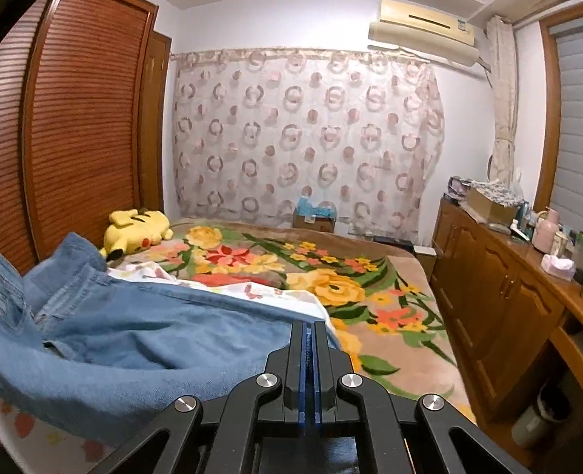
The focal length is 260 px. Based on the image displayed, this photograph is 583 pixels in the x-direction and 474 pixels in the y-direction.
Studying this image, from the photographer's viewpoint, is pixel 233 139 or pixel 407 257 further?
pixel 233 139

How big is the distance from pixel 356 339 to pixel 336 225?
146.8 centimetres

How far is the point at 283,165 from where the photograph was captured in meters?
2.022

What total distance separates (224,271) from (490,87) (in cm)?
241.3

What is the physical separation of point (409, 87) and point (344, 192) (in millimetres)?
1019

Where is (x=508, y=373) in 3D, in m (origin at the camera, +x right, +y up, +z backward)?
(0.979, -0.588, -0.760)

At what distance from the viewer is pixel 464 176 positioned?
5.865 feet

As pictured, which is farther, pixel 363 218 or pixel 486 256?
pixel 363 218

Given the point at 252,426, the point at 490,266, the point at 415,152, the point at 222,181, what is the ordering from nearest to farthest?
the point at 252,426 → the point at 490,266 → the point at 415,152 → the point at 222,181

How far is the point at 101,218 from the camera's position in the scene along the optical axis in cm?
99.3

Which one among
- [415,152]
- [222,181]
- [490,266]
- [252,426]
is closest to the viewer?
[252,426]

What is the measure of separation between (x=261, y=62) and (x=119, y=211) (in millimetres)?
1526

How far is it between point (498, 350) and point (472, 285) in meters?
0.465

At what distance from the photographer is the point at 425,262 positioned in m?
1.827

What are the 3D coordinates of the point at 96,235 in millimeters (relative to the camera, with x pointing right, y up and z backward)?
(-898, 33, -972)

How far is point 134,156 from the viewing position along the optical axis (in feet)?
3.813

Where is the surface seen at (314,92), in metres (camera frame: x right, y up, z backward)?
(0.161, 1.111, -1.796)

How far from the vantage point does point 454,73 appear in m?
1.518

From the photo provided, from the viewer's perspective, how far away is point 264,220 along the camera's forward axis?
217.6cm

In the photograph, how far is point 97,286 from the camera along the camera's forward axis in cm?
36.6

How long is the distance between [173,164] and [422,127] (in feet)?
6.814

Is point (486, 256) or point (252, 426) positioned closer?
point (252, 426)

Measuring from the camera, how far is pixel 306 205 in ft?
6.676
